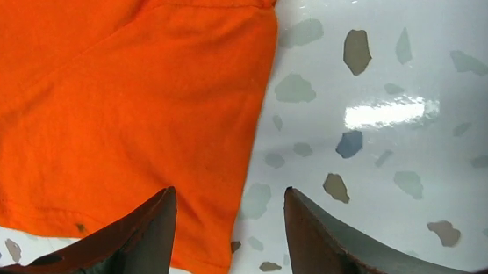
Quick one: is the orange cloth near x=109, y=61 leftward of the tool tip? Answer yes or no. Yes.
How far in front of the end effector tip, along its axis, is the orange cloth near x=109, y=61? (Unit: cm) Approximately 7.3 cm.
